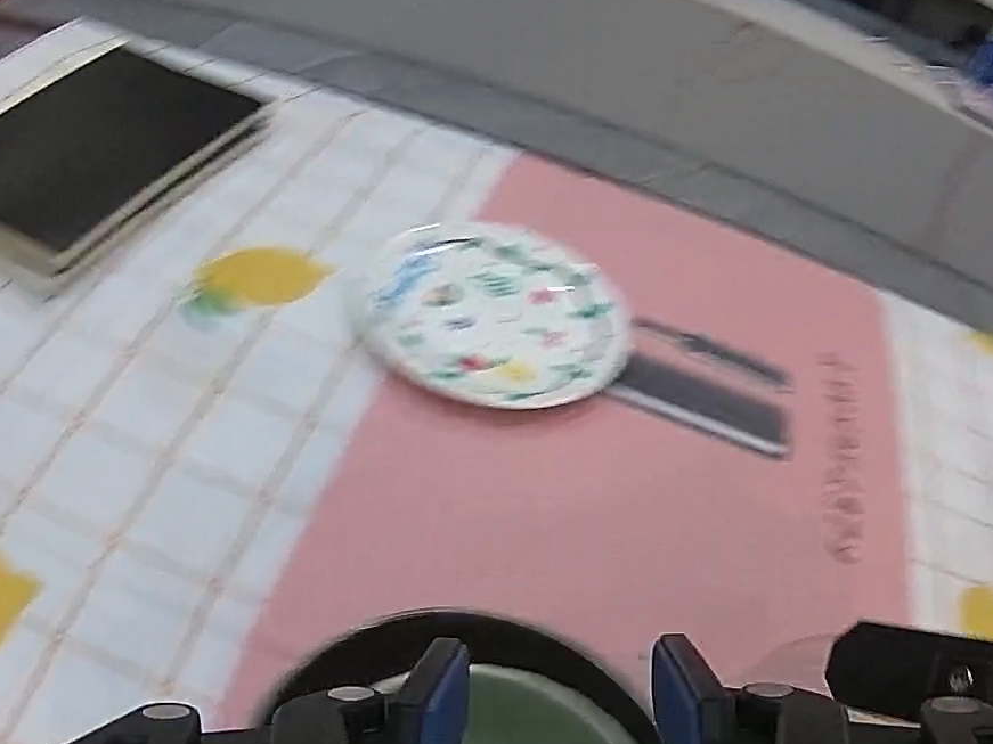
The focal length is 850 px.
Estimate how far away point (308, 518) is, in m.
0.344
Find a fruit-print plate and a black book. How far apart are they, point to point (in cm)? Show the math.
Fruit-print plate: at (486, 312), depth ≈ 44.8 cm
Black book: at (119, 132), depth ≈ 43.5 cm
Offset in the image plane ≈ 25.5 cm
Depth offset = 44.8 - 43.5 = 1.3 cm
Distance = sqrt(offset in the image plane^2 + depth offset^2) = sqrt(25.5^2 + 1.3^2) = 25.5 cm
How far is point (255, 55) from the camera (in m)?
1.355
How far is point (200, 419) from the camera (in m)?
0.358
